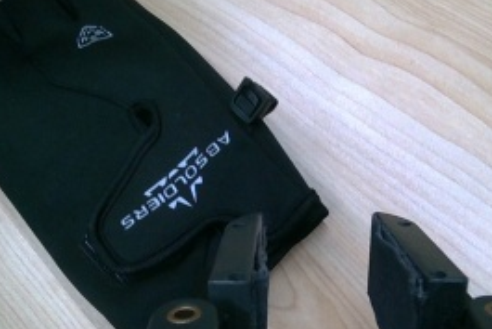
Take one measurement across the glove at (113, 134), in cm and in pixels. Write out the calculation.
Real span ≈ 9.6 cm
Edge pixels: (17, 209), (207, 63)
Apparent span = √((207 − 17)² + (209 − 63)²) = 240 px
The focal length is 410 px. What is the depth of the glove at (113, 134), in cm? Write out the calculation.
Depth = focal length × real span ÷ apparent span = 410 × 9.6 ÷ 240 = 16.4 cm
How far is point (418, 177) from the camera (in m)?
0.173
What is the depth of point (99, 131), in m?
0.159
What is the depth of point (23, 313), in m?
0.171
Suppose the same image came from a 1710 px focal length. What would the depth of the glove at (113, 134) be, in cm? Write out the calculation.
Depth = focal length × real span ÷ apparent span = 1710 × 9.6 ÷ 240 = 68.4 cm
